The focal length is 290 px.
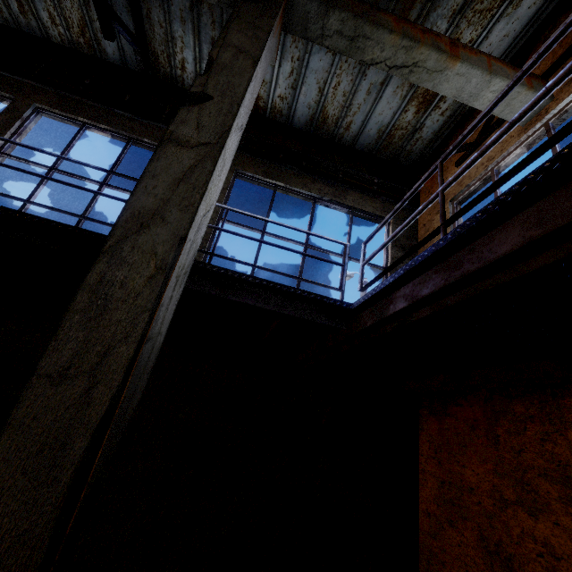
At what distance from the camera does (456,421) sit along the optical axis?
14.0ft

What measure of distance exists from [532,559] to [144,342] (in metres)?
4.33

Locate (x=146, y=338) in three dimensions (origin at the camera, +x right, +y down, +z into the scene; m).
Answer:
(-0.84, 0.31, 1.71)

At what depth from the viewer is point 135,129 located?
19.7ft

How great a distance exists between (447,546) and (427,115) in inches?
305

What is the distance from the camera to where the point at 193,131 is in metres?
2.36

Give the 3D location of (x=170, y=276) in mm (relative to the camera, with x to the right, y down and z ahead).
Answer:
(-768, -62, 1897)

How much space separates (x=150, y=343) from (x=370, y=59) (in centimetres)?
478

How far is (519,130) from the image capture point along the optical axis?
4590 millimetres

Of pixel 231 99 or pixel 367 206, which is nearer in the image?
pixel 231 99

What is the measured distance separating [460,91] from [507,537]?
19.1ft

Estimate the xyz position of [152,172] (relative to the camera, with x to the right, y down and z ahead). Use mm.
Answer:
(-994, -847, 2127)

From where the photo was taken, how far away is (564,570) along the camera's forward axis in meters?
2.66

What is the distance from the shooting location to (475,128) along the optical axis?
1.71 m

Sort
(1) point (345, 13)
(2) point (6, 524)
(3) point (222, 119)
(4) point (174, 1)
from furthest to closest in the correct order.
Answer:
1. (4) point (174, 1)
2. (1) point (345, 13)
3. (3) point (222, 119)
4. (2) point (6, 524)

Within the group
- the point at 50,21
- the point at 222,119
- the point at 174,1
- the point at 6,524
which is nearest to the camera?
the point at 6,524

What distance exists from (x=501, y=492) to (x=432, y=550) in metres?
1.57

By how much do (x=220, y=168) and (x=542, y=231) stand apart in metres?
2.21

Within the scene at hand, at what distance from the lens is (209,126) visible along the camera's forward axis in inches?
95.4

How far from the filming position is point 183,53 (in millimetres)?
6133

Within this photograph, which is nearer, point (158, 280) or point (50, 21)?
point (158, 280)

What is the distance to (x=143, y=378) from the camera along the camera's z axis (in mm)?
1879

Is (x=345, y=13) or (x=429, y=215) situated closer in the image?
(x=345, y=13)
